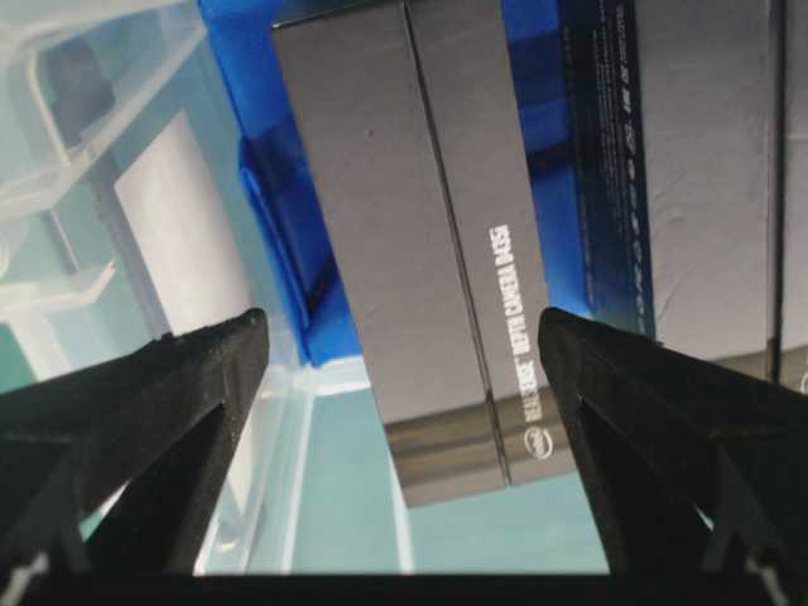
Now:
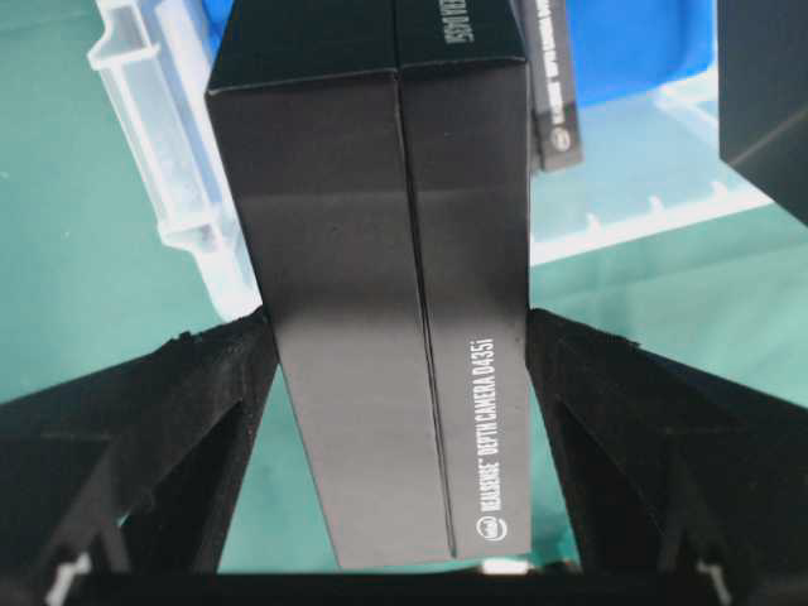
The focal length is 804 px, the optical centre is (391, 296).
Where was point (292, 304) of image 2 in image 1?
moved
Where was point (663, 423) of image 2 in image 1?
on the gripper
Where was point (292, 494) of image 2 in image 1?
out of view
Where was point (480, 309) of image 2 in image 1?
moved
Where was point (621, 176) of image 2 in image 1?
out of view
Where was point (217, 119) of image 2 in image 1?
moved
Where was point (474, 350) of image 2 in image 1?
moved
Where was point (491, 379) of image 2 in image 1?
moved
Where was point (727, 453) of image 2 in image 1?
on the gripper
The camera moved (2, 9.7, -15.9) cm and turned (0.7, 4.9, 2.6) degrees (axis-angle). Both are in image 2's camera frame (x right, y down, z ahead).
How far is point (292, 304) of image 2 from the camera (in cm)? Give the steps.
Same point in image 1: it moved, so can't triangulate
Estimated depth ≈ 15.6 cm
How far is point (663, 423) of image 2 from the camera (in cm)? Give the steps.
Same point in image 1: it moves with the camera, so can't triangulate
Estimated depth ≈ 9.7 cm
